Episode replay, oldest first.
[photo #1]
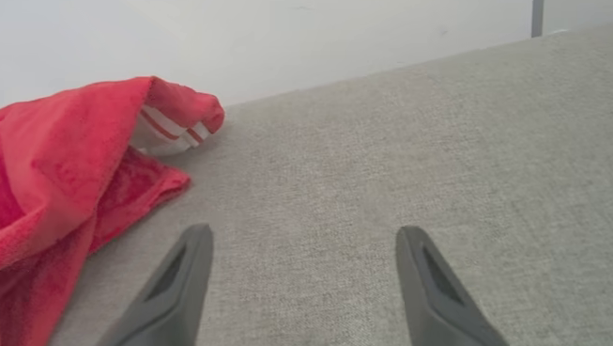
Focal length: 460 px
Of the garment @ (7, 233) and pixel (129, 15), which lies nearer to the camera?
The garment @ (7, 233)
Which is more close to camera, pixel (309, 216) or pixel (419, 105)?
Pixel (309, 216)
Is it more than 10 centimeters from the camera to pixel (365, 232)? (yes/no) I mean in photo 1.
Yes
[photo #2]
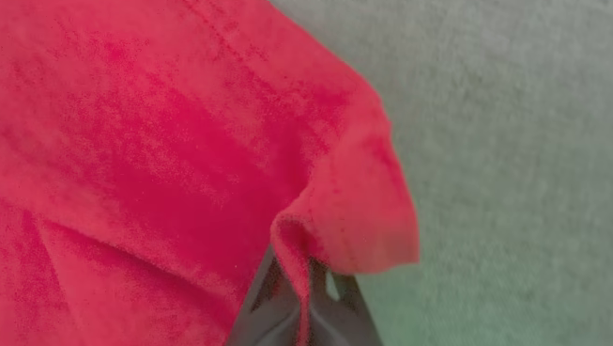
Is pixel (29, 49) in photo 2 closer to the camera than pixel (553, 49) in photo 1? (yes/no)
Yes
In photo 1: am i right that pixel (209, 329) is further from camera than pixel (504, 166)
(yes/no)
No
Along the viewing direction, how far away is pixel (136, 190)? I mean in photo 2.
12.3 centimeters
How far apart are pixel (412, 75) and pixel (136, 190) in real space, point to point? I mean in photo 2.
7.9 centimeters
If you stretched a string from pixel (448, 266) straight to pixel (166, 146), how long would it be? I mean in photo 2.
8.0 centimeters
